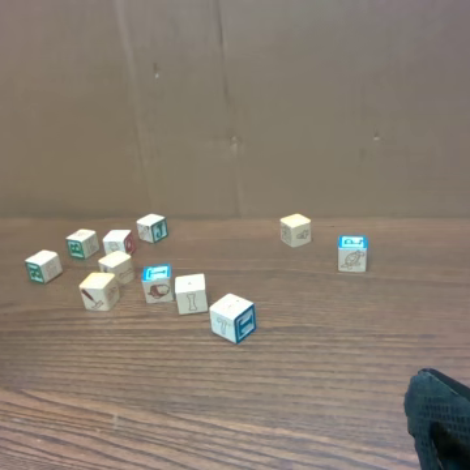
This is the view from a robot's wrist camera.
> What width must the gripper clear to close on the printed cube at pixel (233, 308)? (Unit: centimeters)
Around 4.1 cm
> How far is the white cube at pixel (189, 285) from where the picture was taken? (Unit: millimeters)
Around 437 mm
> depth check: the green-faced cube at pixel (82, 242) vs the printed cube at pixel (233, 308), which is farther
The green-faced cube
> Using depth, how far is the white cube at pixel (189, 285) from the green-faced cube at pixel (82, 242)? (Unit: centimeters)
Around 20.8 cm
